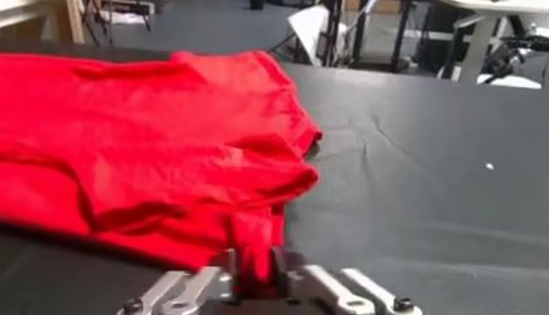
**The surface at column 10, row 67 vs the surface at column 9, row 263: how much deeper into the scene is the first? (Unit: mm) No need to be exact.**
224

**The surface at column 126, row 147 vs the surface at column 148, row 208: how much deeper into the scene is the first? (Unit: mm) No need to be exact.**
56

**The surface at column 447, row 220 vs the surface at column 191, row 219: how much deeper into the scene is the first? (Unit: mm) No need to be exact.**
46

